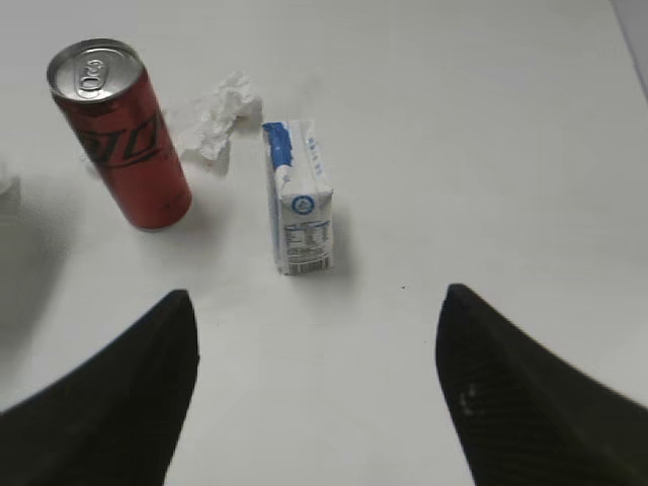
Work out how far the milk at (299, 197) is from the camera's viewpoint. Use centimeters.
29.5 centimeters

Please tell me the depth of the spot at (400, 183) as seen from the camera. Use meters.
0.424 meters

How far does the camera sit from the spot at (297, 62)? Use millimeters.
506 millimeters

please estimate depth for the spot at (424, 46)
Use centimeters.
52.2 centimeters

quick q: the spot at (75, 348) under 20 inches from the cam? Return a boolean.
true

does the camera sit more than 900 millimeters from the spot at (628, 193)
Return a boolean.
false

